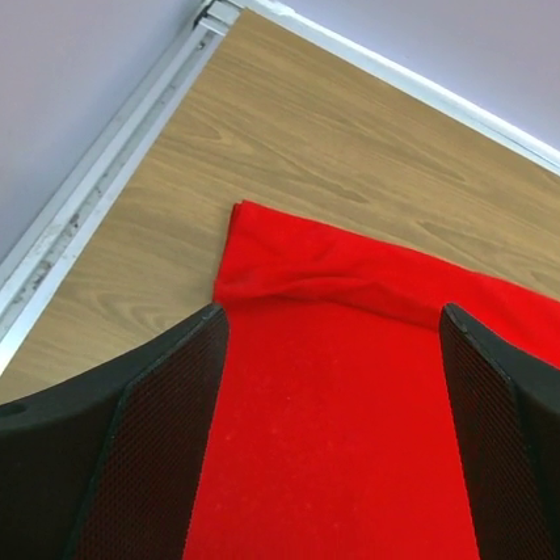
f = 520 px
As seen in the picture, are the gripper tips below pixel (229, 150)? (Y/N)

Y

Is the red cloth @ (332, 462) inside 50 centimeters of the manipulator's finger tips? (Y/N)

Y

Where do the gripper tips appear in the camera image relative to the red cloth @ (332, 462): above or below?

above

